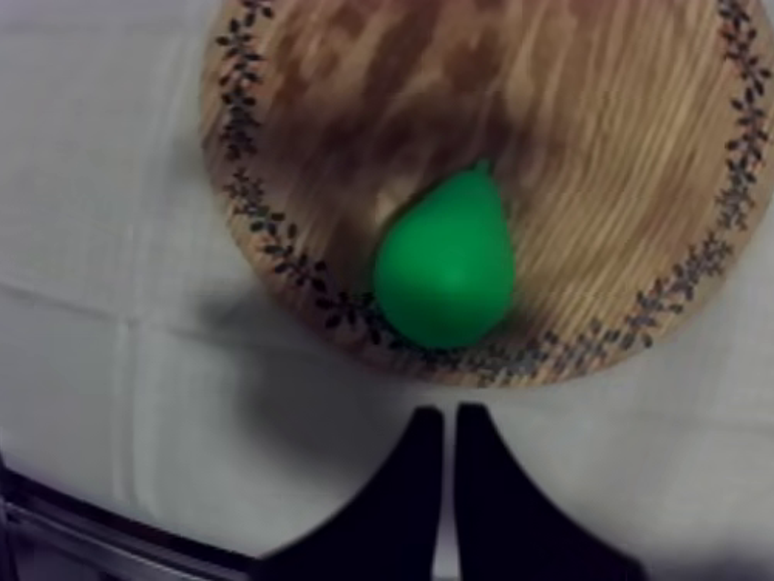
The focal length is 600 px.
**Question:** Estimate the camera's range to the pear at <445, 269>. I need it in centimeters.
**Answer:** 24.3 centimeters

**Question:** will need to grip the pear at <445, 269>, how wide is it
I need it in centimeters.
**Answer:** 6.2 centimeters

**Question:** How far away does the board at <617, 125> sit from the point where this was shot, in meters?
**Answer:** 0.286 meters

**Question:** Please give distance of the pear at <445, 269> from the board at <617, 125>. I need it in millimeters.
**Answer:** 119 millimeters

